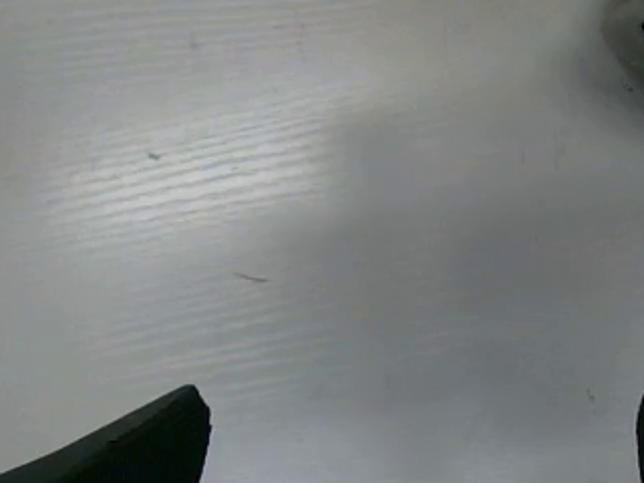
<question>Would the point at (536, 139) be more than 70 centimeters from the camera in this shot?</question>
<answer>No.</answer>
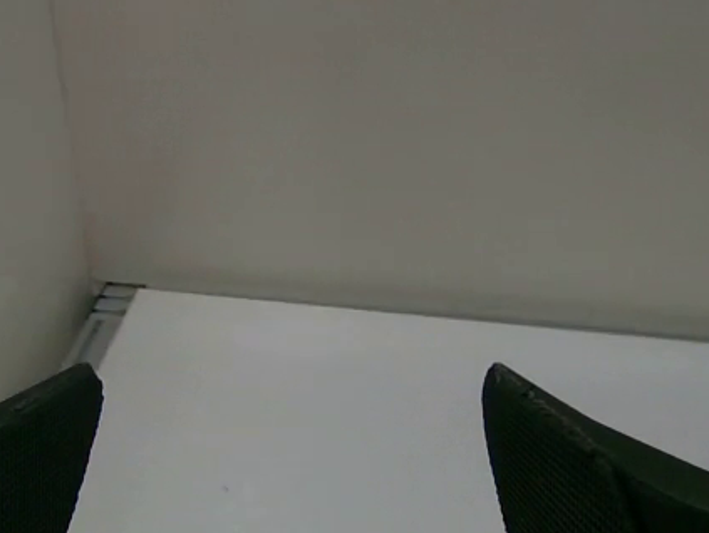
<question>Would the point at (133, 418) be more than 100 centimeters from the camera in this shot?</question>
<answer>No.</answer>
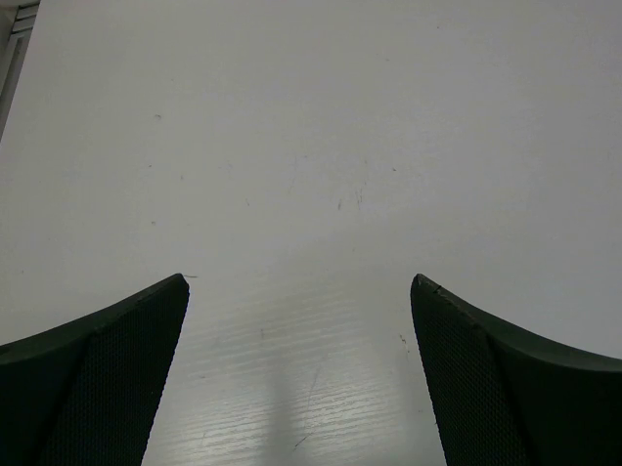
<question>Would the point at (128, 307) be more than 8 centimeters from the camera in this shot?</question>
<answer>Yes.</answer>
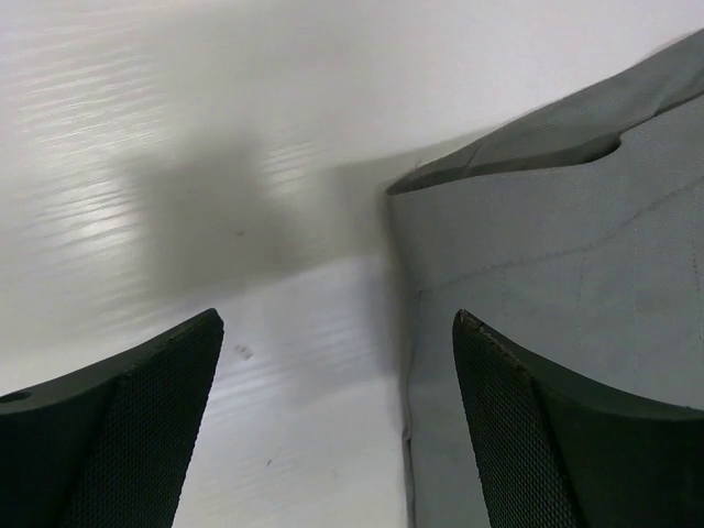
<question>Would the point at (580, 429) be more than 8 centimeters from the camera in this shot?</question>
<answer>No.</answer>
